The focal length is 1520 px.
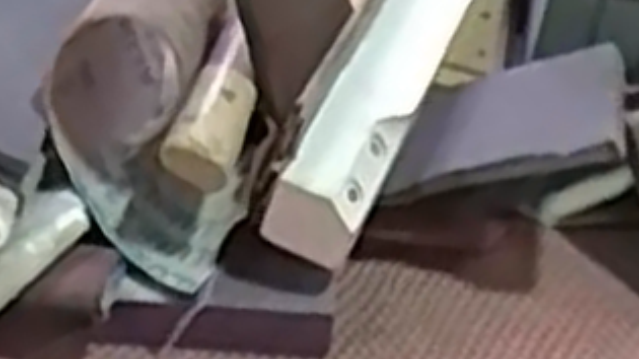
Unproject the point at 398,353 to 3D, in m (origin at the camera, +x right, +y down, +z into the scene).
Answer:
(0.032, 0.071, 0.624)

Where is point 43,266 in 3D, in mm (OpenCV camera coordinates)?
(-107, 34, 585)

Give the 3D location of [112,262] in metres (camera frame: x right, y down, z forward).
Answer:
(-0.081, 0.033, 0.595)

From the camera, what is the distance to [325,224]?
601 mm

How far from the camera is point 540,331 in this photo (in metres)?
0.643

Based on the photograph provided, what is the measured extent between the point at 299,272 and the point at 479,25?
0.192 metres

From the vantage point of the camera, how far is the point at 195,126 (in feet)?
1.922

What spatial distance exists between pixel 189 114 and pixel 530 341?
6.72 inches

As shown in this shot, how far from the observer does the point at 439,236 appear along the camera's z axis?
66.4 cm

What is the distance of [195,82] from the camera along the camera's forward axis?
23.93 inches

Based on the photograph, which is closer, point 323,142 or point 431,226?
point 323,142

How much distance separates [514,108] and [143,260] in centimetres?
17.9

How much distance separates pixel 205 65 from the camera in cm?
62.1

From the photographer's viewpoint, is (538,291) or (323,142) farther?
(538,291)

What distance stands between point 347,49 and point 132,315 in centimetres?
14.1

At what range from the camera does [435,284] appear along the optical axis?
2.147ft

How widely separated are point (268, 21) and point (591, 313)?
0.183m

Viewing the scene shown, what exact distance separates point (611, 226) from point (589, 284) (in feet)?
0.110

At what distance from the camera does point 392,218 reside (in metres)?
0.658

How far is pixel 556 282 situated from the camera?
2.185ft
